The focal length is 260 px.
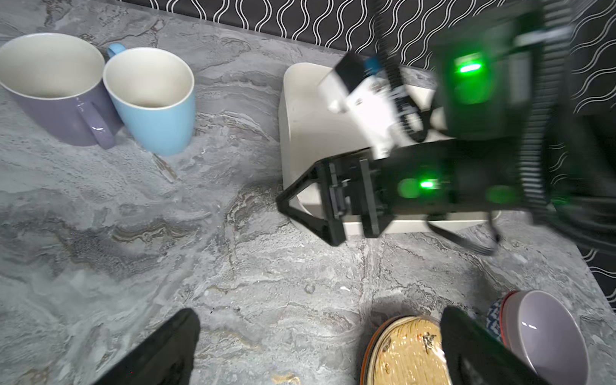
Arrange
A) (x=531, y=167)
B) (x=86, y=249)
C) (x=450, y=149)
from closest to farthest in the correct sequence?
(x=531, y=167) < (x=450, y=149) < (x=86, y=249)

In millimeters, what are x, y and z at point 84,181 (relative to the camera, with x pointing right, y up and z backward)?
(-263, 13, -316)

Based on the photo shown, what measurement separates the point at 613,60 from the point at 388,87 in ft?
2.341

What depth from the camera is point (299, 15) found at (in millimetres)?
527

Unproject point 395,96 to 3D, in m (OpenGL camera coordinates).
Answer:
(0.072, 0.074, -0.202)

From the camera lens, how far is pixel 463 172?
0.571 ft

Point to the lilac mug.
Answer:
(56, 94)

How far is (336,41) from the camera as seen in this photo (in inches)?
23.21

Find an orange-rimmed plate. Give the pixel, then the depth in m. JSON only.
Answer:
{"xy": [365, 358], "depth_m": 0.302}

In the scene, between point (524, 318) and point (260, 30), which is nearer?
point (524, 318)

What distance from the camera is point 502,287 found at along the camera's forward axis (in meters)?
0.440

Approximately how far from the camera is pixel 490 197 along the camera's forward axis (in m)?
0.169

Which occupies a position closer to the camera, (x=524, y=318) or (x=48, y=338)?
(x=48, y=338)

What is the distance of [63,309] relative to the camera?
0.875ft

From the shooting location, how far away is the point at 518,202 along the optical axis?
160 mm

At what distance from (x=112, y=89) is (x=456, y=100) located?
32.6 cm

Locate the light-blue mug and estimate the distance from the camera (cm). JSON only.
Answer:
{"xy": [154, 110], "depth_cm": 26.5}

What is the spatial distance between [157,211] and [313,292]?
0.217 metres

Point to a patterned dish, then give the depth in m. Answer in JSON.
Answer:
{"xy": [493, 317], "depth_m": 0.358}

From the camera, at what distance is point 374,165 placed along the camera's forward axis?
0.202m

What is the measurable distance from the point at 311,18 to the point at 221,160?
37.2 centimetres
